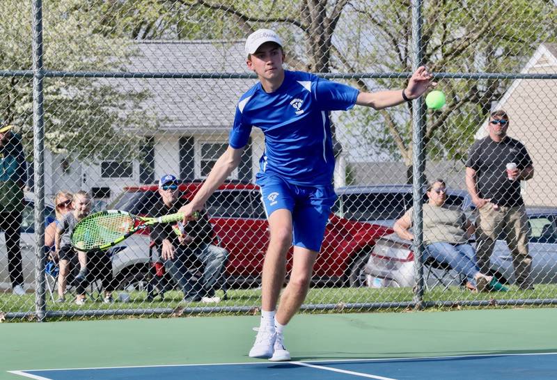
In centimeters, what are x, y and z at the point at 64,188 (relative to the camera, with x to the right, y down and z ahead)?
(-586, -5, 2677)

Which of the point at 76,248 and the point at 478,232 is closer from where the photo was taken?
the point at 76,248

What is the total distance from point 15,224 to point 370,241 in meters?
4.57

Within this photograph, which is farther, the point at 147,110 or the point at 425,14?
the point at 147,110

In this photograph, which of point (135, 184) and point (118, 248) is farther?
point (135, 184)

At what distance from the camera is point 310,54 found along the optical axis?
10750 millimetres

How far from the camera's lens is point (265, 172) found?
20.9ft

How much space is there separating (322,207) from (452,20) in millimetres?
9427

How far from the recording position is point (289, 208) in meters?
6.17

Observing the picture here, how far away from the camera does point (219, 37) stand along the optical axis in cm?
1316

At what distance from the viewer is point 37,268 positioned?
8242 millimetres

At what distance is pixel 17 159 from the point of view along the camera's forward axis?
9.97m

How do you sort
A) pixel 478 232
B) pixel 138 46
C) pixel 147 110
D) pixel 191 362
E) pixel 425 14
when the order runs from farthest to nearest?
pixel 147 110 → pixel 138 46 → pixel 425 14 → pixel 478 232 → pixel 191 362

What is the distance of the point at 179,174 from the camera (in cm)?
2323

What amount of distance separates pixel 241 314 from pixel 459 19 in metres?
8.41

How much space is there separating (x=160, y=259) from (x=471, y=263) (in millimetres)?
3390

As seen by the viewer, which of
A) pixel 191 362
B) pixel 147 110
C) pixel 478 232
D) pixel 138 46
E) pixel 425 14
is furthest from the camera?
pixel 147 110

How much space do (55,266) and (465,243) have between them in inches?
181

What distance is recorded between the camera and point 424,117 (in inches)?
385

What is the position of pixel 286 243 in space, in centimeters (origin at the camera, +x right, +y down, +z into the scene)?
(5, 33, 602)

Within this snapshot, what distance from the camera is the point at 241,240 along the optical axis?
12.4m

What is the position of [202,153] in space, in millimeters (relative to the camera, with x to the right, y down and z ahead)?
(-1835, -880, 23531)

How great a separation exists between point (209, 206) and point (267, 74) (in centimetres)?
656
